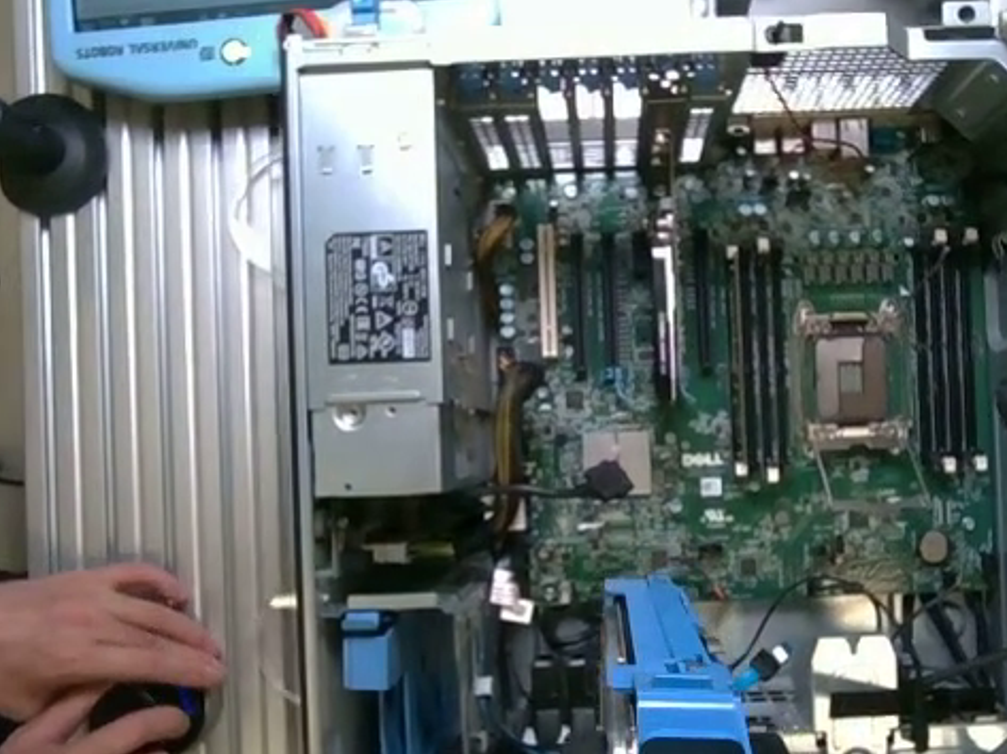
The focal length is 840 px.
Query: Is the green board near column 848, row 514 located up or down from the black knob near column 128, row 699, as seen in the picture?
Result: Up.
Query: If the grey power box near column 392, row 369 stays put, which way does the black knob go to reach it, right or left?
Result: Right.
Query: left or right: which way does the green board near column 848, row 514 go to reach the black knob?
Result: Left.
Query: In this photo, which way must the grey power box near column 392, row 369 travel vertically to reach the green board near column 848, row 514: up or down?
Result: Down.
